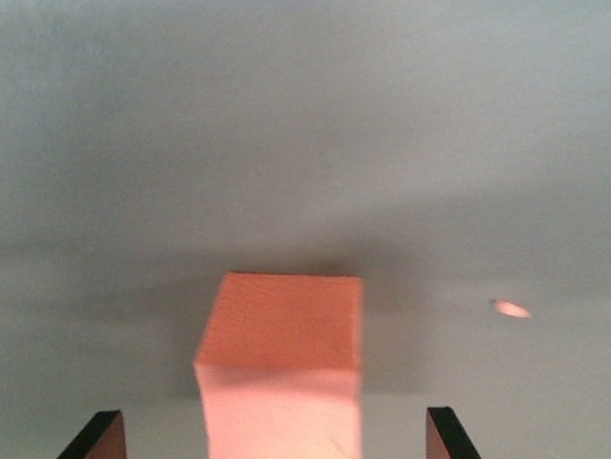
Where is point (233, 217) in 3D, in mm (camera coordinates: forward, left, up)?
(228, 32, 5)

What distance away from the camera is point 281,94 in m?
0.201

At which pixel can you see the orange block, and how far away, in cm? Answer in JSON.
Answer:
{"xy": [287, 380], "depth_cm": 18.2}

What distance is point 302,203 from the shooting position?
0.222 metres

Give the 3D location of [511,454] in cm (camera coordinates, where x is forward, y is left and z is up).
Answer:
(27.8, -11.3, -12.3)

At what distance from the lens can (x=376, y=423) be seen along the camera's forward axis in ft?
0.907

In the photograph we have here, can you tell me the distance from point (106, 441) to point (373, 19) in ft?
0.531

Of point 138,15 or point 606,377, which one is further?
point 606,377

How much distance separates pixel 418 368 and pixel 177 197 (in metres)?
0.144

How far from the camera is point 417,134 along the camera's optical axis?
0.203 meters

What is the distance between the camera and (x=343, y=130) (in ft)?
0.674

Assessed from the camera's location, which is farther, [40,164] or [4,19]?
[40,164]

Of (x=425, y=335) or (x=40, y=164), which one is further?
(x=425, y=335)

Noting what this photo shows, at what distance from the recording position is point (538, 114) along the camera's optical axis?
0.195m

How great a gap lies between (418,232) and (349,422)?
8.5 cm

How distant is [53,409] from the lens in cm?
28.9

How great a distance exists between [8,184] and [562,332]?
264 millimetres

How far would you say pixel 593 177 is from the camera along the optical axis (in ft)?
0.670
